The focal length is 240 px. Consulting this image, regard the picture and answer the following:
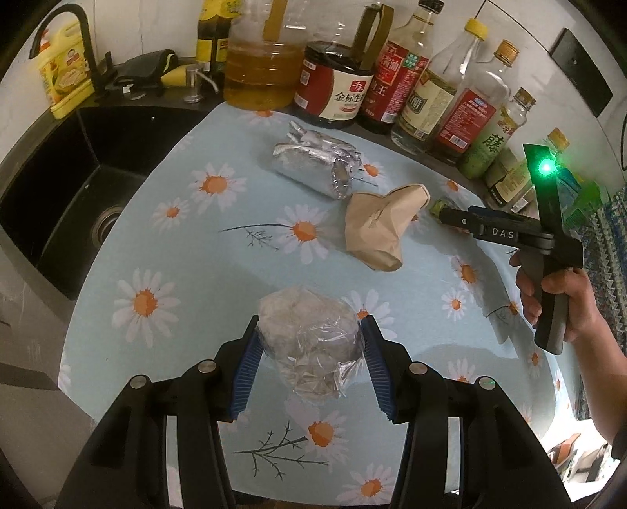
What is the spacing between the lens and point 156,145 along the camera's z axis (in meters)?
0.339

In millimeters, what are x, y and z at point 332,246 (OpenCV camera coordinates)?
(16, -14, 224)

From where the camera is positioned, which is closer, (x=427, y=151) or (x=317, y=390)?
(x=317, y=390)

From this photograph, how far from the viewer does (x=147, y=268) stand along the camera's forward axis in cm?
17.3

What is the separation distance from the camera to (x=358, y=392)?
0.171 m

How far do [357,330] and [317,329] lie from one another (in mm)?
22

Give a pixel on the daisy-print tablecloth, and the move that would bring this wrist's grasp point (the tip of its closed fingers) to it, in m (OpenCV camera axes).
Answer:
[188,250], offset (-0.109, -0.044, 0.059)

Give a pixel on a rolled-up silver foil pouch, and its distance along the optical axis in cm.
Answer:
(313, 165), 20.9 cm

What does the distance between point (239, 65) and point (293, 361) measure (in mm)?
348

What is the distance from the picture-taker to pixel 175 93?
28.9cm

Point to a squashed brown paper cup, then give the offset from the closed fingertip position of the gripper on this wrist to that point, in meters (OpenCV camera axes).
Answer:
[376,231], offset (0.048, -0.058, 0.052)

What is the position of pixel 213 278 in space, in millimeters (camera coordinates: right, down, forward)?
(-83, 14, 185)

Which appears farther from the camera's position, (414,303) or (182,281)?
(414,303)

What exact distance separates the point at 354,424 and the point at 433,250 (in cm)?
20.0

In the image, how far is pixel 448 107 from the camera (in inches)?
10.37

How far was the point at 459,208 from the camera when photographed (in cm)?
29.7

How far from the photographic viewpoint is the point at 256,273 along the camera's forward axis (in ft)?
0.643

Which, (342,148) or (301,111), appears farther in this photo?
(301,111)

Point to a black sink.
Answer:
(66, 188)

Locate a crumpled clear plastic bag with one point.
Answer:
(309, 340)

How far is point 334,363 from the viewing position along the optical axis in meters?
0.092

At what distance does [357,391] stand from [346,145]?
8.57 inches
